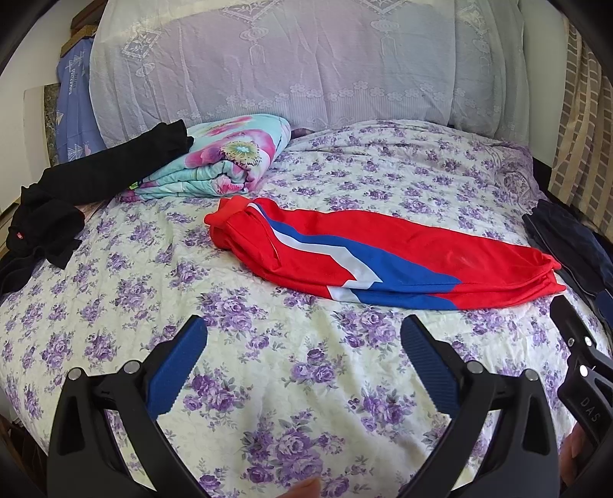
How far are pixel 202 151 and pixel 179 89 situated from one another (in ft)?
1.616

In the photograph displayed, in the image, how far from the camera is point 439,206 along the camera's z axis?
1.548ft

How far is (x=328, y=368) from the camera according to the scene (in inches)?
8.03

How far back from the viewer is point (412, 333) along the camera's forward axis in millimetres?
95

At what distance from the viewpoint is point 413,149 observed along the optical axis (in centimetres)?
63.6

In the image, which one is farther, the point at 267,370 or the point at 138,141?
the point at 138,141

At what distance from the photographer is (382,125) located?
2.204ft

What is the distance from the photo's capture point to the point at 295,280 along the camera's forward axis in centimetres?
28.4

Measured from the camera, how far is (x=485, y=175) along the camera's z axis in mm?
570

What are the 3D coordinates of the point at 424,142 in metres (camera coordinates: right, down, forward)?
(0.392, -0.356, 0.630)

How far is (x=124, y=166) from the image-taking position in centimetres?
44.8

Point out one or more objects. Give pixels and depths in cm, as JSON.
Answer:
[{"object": "folded floral blanket", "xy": [226, 160], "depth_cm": 44.4}, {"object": "flowered bedspread", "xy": [267, 402], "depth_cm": 17.3}]

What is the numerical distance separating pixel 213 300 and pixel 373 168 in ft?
1.848

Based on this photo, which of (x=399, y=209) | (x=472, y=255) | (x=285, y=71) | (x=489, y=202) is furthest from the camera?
(x=285, y=71)

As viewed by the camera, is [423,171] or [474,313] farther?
[423,171]

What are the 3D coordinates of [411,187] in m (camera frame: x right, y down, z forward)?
(0.279, -0.165, 0.545)

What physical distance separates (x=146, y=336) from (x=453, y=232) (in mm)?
492

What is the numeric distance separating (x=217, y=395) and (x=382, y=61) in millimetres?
917
